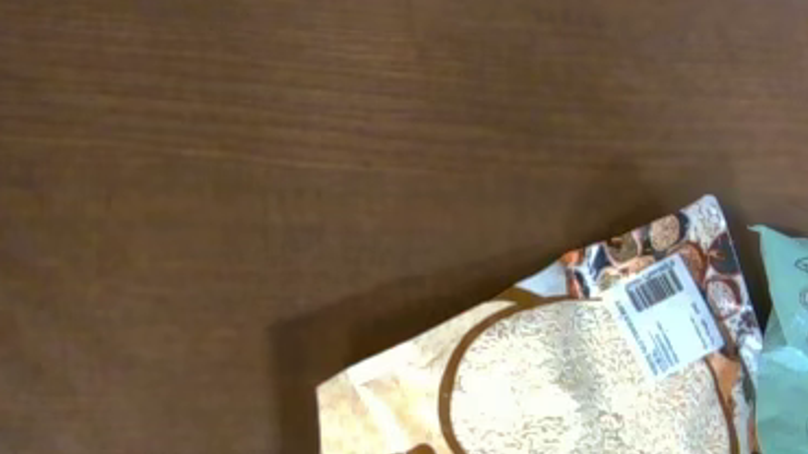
object width the barcode label at (669, 328)	4 cm.
the barcode label at (669, 328) camera range	33 cm.
